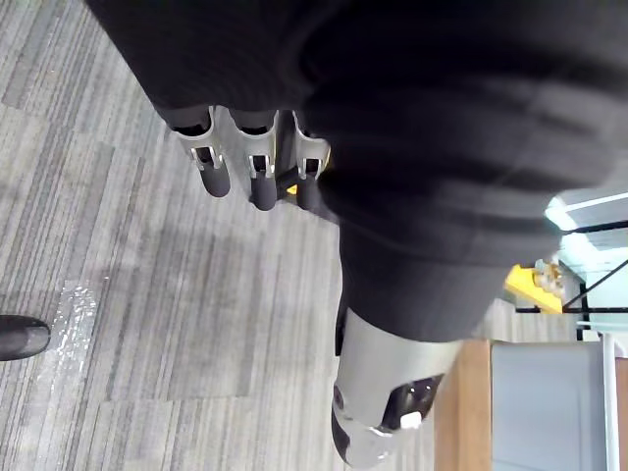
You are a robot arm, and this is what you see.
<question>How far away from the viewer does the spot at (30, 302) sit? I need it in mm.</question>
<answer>473 mm.</answer>
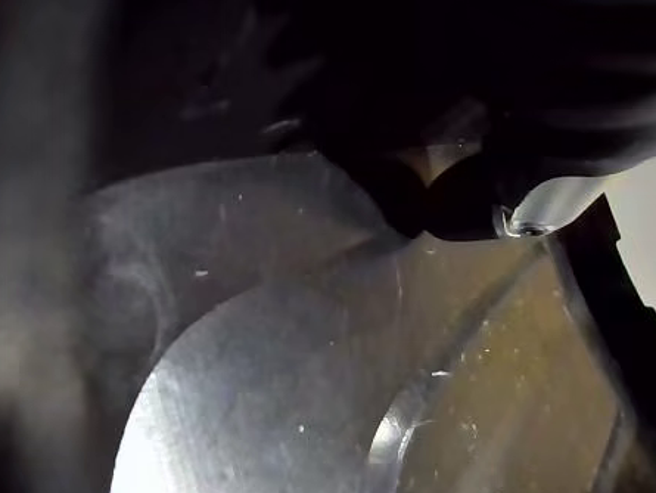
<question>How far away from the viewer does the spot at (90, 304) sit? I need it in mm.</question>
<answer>99 mm.</answer>
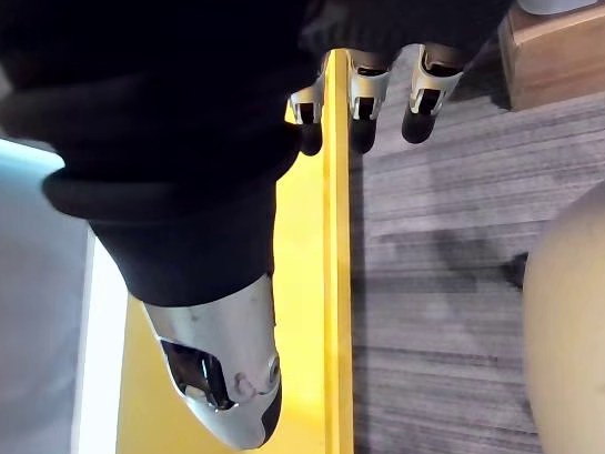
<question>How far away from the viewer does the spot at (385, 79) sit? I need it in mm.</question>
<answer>138 mm.</answer>
